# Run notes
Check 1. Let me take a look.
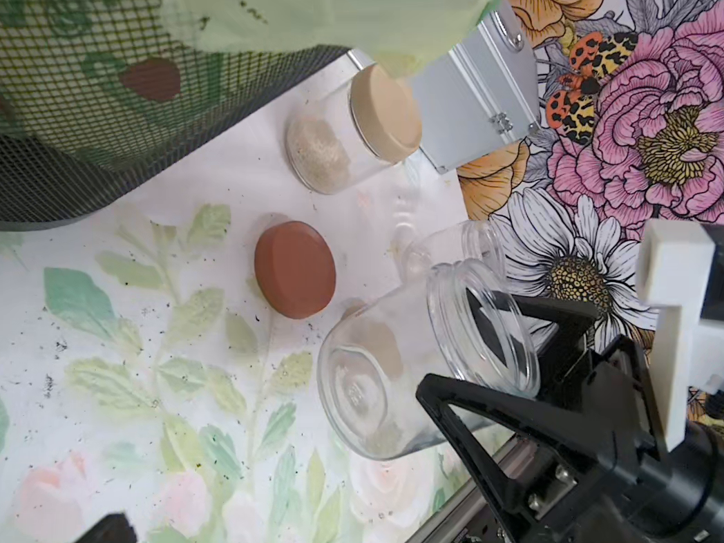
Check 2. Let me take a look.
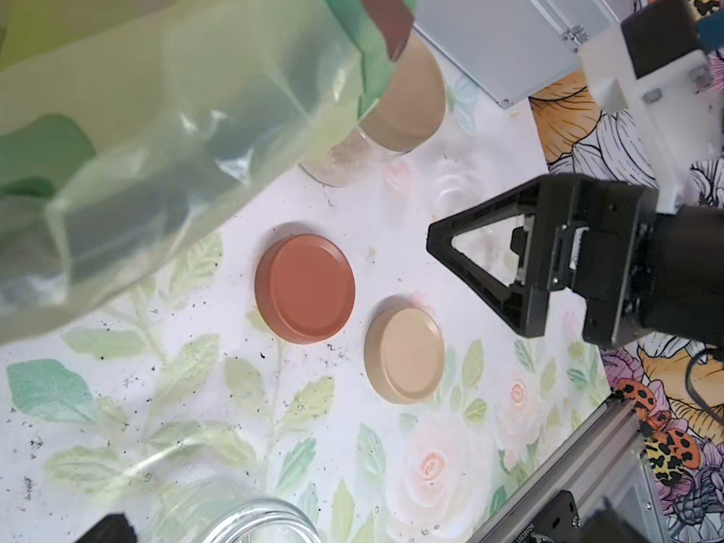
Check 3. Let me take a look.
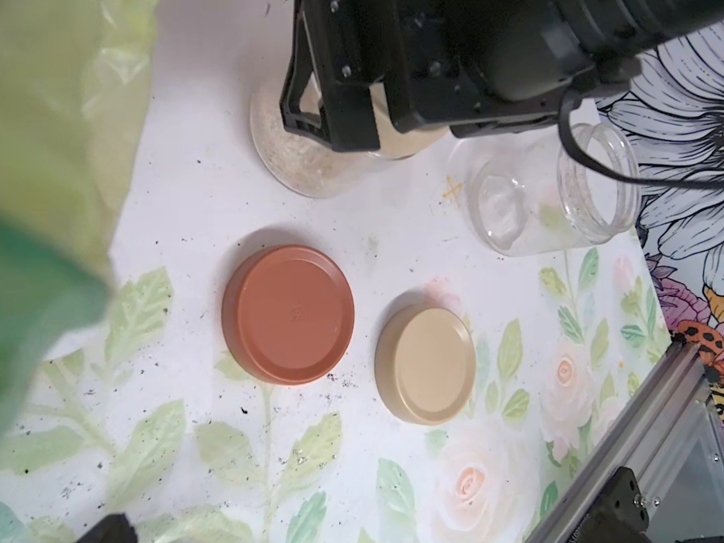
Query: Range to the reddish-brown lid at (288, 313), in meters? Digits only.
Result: 0.283
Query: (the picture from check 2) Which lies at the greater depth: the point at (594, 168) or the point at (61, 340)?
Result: point at (594, 168)
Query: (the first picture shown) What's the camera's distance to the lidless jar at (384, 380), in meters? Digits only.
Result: 0.255
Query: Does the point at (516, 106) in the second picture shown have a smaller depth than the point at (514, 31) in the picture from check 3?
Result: No.
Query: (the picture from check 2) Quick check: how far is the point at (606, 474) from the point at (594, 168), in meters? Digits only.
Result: 0.388
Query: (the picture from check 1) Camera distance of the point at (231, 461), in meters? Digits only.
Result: 0.336
